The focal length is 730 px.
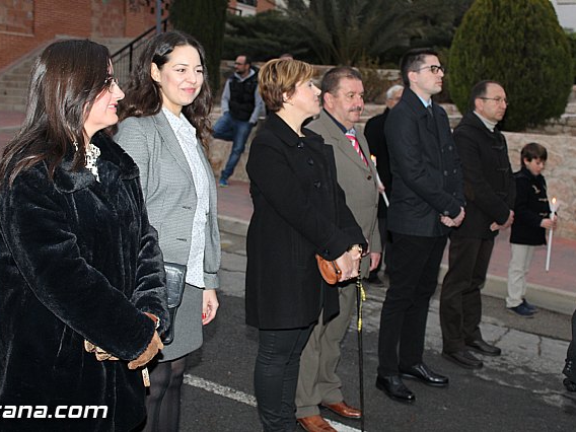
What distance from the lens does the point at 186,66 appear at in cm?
323

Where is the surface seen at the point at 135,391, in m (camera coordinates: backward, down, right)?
(-2.60, 0.63, -0.54)

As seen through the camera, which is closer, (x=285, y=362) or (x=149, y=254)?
(x=149, y=254)

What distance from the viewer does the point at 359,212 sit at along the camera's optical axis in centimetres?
458

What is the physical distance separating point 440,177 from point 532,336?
2350 millimetres

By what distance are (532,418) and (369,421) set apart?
1098 mm

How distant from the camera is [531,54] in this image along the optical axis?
11.5 m

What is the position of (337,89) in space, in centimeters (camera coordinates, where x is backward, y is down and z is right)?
(-461, -80, 31)

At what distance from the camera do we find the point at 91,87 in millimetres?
2420

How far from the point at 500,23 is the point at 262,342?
930cm

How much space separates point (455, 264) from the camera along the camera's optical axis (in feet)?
18.4

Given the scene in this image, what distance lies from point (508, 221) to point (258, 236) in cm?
254

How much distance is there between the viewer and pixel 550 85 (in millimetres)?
11784

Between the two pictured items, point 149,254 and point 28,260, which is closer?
point 28,260

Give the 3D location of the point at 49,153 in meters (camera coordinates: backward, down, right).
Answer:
(-2.31, -0.20, -0.76)

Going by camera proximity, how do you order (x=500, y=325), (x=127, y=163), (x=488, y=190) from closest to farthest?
(x=127, y=163), (x=488, y=190), (x=500, y=325)

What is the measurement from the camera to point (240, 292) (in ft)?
23.0

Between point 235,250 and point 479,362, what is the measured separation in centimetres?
394

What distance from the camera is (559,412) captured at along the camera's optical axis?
488cm

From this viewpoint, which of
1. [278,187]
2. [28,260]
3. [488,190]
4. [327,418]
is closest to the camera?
[28,260]

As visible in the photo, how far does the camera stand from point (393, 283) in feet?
16.1

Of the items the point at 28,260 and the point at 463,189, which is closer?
the point at 28,260

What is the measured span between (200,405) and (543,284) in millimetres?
4644
